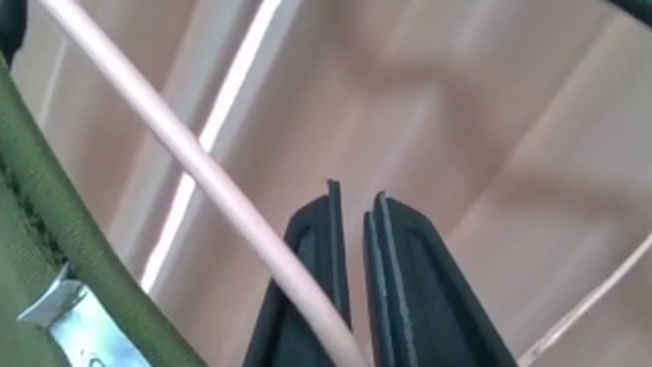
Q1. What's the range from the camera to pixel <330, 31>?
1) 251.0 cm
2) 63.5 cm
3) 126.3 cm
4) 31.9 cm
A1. 2

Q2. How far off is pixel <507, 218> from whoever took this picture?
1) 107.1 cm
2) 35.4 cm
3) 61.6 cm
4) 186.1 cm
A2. 3

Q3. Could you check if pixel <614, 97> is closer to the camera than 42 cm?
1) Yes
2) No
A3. 2

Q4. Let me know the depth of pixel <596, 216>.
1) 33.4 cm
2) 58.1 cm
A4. 2

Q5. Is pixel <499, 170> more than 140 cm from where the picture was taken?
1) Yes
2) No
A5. 2

